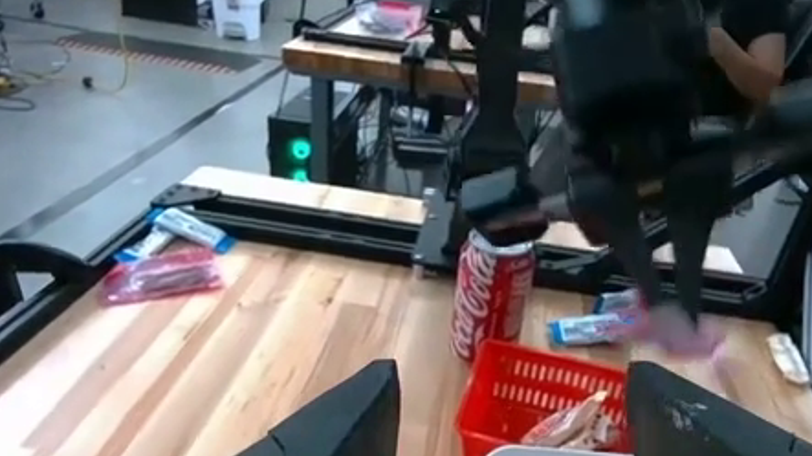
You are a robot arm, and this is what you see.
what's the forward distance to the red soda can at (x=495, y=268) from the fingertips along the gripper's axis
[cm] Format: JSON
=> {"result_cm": 37.3}
